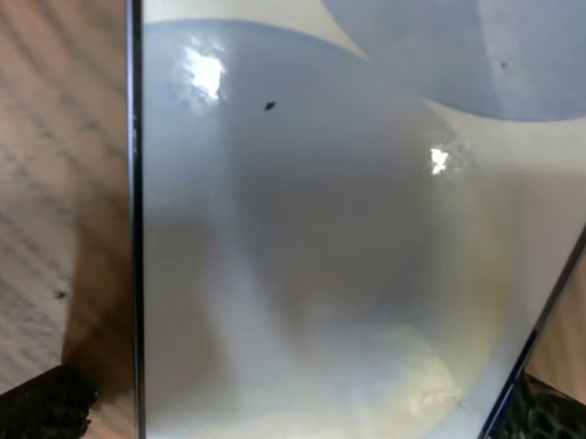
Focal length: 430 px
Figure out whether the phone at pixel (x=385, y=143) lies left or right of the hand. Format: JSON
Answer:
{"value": "right"}
